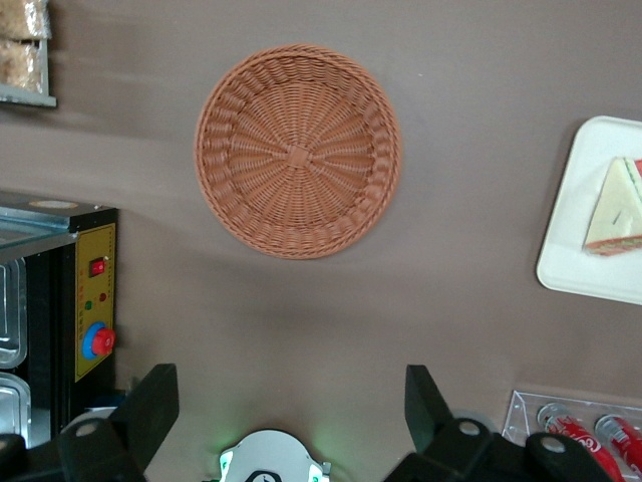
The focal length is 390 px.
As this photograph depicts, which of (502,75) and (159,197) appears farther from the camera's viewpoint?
(159,197)

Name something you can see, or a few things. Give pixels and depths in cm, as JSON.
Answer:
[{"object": "cream tray", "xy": [592, 272], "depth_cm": 60.9}, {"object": "reddish-brown wicker basket", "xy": [298, 151], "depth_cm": 58.5}, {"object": "sandwich", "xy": [617, 208], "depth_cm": 58.8}]

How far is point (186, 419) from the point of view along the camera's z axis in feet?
2.32

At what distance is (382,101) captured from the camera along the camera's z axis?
52.3 centimetres

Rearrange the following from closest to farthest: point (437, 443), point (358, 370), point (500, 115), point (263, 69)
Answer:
point (437, 443), point (263, 69), point (500, 115), point (358, 370)

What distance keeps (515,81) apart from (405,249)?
0.954ft

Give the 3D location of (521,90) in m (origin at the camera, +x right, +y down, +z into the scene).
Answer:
(0.288, -0.226, 0.563)

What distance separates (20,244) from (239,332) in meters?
0.34

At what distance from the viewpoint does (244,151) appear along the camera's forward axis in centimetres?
58.9

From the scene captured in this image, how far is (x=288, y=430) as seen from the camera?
69.9 centimetres

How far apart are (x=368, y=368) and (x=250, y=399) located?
21.9 cm

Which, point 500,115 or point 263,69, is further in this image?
point 500,115

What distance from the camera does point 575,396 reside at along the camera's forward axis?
25.85 inches

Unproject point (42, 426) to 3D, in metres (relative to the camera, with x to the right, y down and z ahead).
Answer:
(-0.423, 0.271, 0.583)

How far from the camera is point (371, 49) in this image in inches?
22.13

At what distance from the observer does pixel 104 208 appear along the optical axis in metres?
0.60

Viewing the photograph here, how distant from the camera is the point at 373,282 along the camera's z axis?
63.5 centimetres

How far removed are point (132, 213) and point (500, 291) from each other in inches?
23.99
